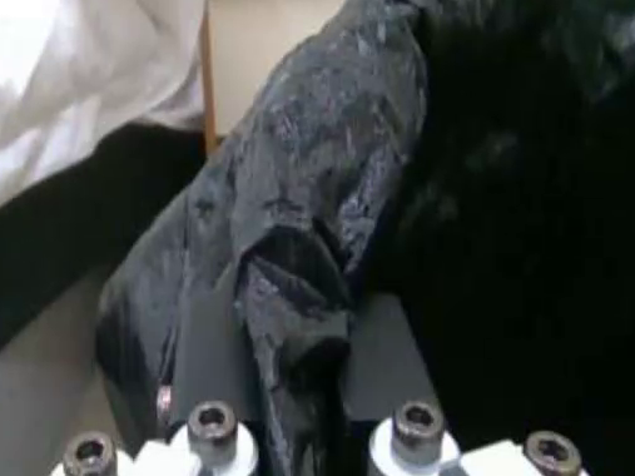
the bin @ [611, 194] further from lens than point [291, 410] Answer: Yep.
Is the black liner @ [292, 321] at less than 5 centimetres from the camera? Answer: Nope.
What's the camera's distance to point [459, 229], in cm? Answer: Roughly 18.3 centimetres.
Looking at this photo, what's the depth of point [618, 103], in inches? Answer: Roughly 7.3 inches.
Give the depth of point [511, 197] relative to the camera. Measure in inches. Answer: Roughly 7.4 inches.
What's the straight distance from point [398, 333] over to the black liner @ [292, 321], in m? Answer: Roughly 0.022 metres.
